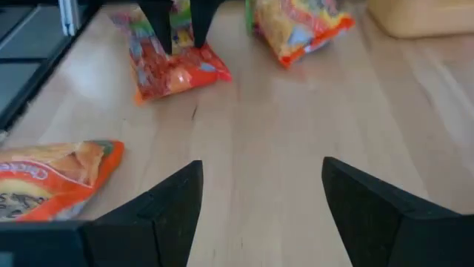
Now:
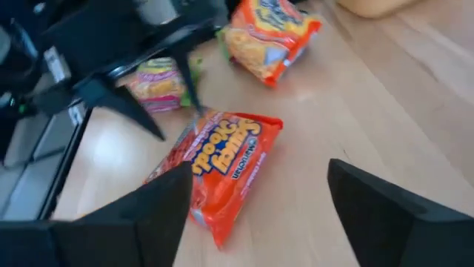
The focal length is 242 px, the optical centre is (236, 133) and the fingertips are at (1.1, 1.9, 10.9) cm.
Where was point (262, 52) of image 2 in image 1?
[289, 30]
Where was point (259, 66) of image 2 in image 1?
[281, 43]
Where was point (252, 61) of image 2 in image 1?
[276, 35]
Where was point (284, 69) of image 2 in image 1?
[302, 54]
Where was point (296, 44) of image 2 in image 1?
[323, 34]
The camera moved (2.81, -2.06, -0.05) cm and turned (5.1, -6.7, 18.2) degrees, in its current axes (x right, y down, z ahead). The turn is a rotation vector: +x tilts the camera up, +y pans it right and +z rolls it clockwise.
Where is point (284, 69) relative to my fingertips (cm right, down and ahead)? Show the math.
In image 1: (302, 54)
Lens distortion: small
With the camera's turn undone = (302, 54) rotated by (-5.1, 6.7, -18.2) degrees = (305, 54)
Disparity in x = 305 - 284 = 21 px
Pixels from centre = 305 - 236 = 69 px
Depth = (focal length * move right - pixels from centre * move ahead) / disparity = (242 * 2.81 - 69 * (-0.05)) / 21 = (680.02 - (-3.45)) / 21 = 683.47 / 21 = 32.5 cm
Right of the camera = (x - centre x) * depth / focal length = (284 - 236) * 32.5 / 242 = 6.4 cm
Down from the camera = (y - centre y) * depth / focal length = (69 - 133) * 32.5 / 242 = -8.6 cm
Offset = (right, down, depth) - fingertips = (6.4, -8.6, 32.5) - (1.1, 1.9, 10.9) = (5.3, -10.5, 21.6) cm
Between the fingers? no
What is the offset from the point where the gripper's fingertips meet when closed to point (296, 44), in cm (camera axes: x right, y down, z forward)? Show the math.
In image 1: (323, 34)
Lens distortion: small
With the camera's turn undone = (323, 34) rotated by (-5.1, 6.7, -18.2) degrees = (319, 28)
Disparity in x = 319 - 296 = 23 px
Pixels from centre = 319 - 236 = 83 px
Depth = (focal length * move right - pixels from centre * move ahead) / disparity = (242 * 2.81 - 83 * (-0.05)) / 23 = (680.02 - (-4.15)) / 23 = 684.17 / 23 = 29.7 cm
Right of the camera ≈ 7.4 cm
Down from the camera ≈ -11.1 cm
Offset = (right, down, depth) - fingertips = (7.4, -11.1, 29.7) - (1.1, 1.9, 10.9) = (6.3, -13.0, 18.8) cm
Between the fingers? no
